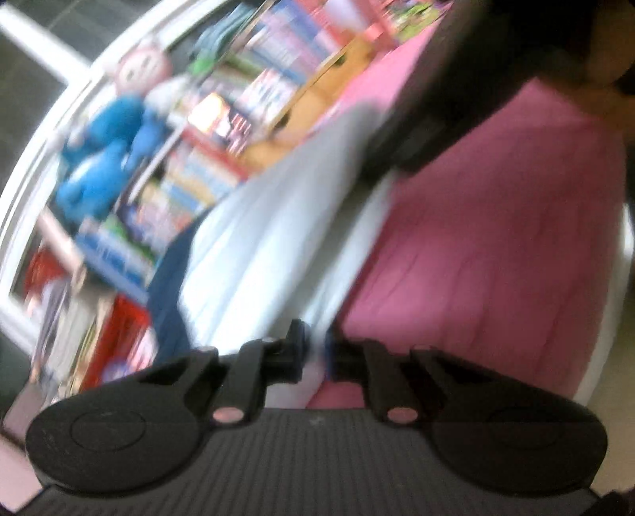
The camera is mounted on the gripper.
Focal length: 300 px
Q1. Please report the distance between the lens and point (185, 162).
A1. 55.4 centimetres.

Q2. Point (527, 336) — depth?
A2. 7.9 centimetres.

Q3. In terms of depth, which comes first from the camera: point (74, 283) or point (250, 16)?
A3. Point (74, 283).

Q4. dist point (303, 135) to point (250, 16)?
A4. 42.0 centimetres.

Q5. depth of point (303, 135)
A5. 57.2 centimetres.

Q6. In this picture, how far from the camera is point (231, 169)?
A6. 57.8 centimetres.

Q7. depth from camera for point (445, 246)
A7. 13.4 centimetres.

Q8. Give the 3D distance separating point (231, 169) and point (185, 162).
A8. 10.2 centimetres.

